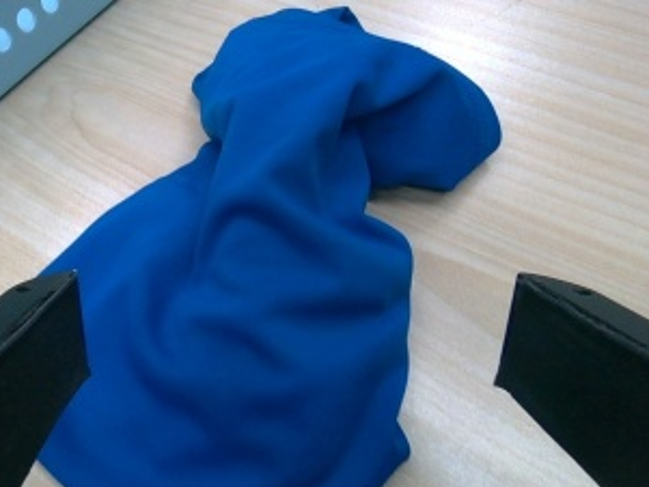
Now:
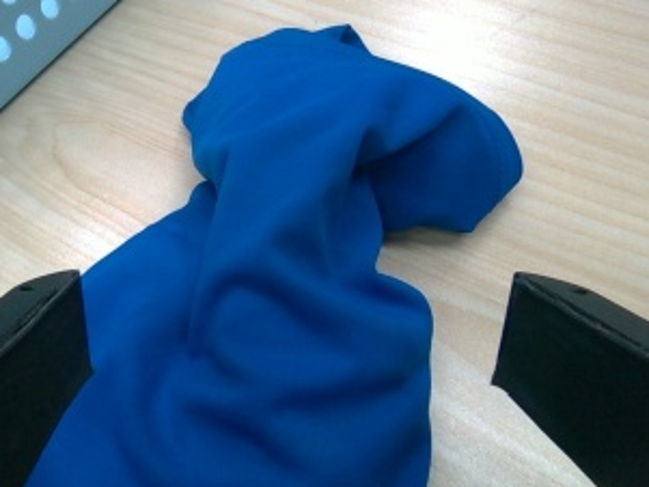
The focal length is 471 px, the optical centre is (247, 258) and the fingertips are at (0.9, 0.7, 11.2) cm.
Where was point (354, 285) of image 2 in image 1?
[343, 223]
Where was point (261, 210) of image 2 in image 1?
[261, 153]
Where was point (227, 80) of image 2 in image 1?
[234, 50]
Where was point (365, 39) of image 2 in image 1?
[362, 21]
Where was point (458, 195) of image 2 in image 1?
[439, 154]
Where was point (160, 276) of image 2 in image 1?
[168, 217]
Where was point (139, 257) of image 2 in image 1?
[148, 203]
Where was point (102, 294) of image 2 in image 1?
[113, 233]
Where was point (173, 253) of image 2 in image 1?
[180, 198]
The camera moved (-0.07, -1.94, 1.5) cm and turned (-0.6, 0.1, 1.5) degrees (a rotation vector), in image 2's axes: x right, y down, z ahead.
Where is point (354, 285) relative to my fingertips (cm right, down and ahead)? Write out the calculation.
Same point in image 1: (343, 223)
Lens distortion: small
Without the rotation = (343, 223) rotated by (0.6, -0.1, -1.5) degrees = (341, 216)
Disparity in y = 216 − 285 = -69 px
Pixels from centre = 216 − 258 = -42 px
Depth = (focal length × move down − pixels from centre × move ahead) ÷ disparity = (471 × (-1.94) − (-42) × 1.5) ÷ (-69) = (-913.74 − (-63)) ÷ (-69) = -850.74 ÷ (-69) = 12.3 cm
Right of the camera = (x − centre x) × depth ÷ focal length = (354 − 247) × 12.3 ÷ 471 = 2.8 cm
Down from the camera = (y − centre y) × depth ÷ focal length = (285 − 258) × 12.3 ÷ 471 = 0.7 cm
Offset = (right, down, depth) − fingertips = (2.8, 0.7, 12.3) − (0.9, 0.7, 11.2) = (1.9, 0.0, 1.1) cm
Between the fingers? maybe
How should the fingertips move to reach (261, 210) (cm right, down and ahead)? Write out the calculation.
Same point in image 1: (261, 153)
Lens distortion: small
Without the rotation = (261, 153) rotated by (0.6, -0.1, -1.5) degrees = (257, 147)
Disparity in y = 147 − 210 = -63 px
Pixels from centre = 147 − 258 = -111 px
Depth = (focal length × move down − pixels from centre × move ahead) ÷ disparity = (471 × (-1.94) − (-111) × 1.5) ÷ (-63) = (-913.74 − (-166.5)) ÷ (-63) = -747.24 ÷ (-63) = 11.9 cm
Right of the camera = (x − centre x) × depth ÷ focal length = (261 − 247) × 11.9 ÷ 471 = 0.4 cm
Down from the camera = (y − centre y) × depth ÷ focal length = (210 − 258) × 11.9 ÷ 471 = -1.2 cm
Offset = (right, down, depth) − fingertips = (0.4, -1.2, 11.9) − (0.9, 0.7, 11.2) = (-0.5, -1.9, 0.7) cm
Between the fingers? maybe
